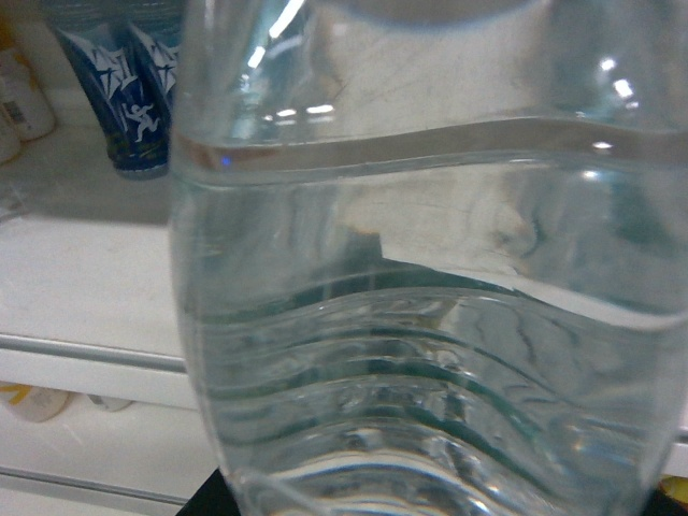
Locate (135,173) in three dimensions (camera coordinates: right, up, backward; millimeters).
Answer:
(-223, 98, -441)

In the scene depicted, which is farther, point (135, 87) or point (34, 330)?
point (135, 87)

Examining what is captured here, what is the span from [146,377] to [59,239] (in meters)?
0.20

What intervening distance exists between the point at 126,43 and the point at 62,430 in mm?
503

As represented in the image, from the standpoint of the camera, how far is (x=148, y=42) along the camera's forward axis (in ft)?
1.14

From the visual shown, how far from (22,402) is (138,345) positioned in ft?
1.32

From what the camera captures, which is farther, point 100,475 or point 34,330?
point 100,475

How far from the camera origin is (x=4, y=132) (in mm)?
504

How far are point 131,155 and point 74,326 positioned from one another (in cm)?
20.0

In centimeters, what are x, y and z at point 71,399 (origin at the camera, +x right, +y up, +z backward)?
(-39.7, -18.5, -60.5)

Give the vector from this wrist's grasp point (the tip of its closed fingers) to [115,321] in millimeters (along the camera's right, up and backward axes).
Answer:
(-177, -15, -203)

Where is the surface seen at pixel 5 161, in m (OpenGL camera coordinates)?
(-0.405, 0.126, -0.500)

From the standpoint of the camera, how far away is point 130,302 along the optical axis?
318mm

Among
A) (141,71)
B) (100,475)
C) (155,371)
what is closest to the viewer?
(155,371)

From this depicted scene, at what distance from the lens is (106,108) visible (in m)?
0.39

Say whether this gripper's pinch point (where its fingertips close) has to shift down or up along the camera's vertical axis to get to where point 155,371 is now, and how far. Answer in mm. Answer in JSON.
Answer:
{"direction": "down", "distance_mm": 43}

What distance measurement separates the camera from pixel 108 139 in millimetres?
421

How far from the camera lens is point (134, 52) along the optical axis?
36.1cm

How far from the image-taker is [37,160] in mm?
497

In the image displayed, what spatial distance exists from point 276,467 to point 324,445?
0.03 m

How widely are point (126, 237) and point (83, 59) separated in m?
0.15

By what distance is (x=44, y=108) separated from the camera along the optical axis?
545 millimetres

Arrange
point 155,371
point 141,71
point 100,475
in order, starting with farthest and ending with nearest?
point 100,475
point 141,71
point 155,371

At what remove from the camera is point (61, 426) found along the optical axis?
1.903 feet

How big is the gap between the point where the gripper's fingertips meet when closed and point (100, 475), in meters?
0.59
